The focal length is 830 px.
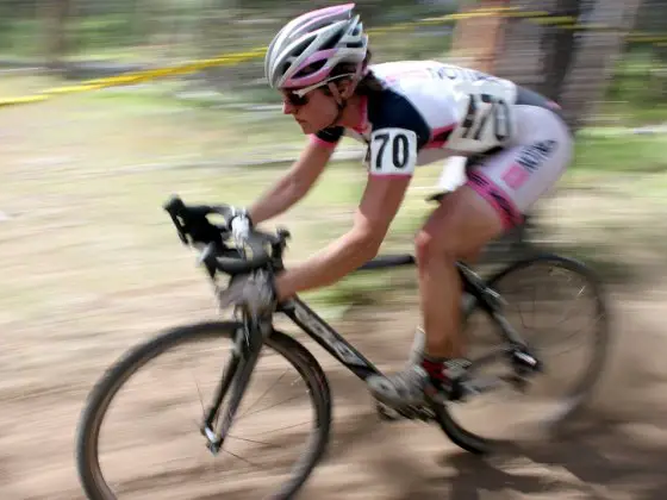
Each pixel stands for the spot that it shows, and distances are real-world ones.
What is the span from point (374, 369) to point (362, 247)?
0.64 m

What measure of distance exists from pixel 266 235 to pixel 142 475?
3.71ft

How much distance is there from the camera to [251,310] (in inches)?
104

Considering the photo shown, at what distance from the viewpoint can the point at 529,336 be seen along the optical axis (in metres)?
3.70

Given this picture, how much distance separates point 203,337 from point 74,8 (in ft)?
32.4

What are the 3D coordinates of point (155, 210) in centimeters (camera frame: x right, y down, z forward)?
(-127, -28, 590)

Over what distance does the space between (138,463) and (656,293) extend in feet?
9.82

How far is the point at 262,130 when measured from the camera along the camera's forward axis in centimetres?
802

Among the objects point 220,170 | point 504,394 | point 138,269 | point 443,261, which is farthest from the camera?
point 220,170

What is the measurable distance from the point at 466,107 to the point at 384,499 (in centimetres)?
149

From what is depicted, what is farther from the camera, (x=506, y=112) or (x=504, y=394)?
(x=504, y=394)

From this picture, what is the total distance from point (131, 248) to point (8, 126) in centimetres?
345

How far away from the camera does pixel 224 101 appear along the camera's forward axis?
880 cm

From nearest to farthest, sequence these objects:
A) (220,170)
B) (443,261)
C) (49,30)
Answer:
(443,261) < (220,170) < (49,30)

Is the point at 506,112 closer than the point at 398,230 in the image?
Yes

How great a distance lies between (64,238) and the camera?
17.7 ft

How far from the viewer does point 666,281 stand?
15.6ft

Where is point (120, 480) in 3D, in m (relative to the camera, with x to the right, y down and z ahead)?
(-0.79, 0.86, 3.09)

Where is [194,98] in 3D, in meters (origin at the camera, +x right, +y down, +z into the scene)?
(-1.52, -1.66, 9.08)

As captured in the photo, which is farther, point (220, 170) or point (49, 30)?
point (49, 30)

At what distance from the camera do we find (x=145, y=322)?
4297mm

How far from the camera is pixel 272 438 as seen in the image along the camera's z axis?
3.29m

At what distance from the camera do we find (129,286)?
470cm
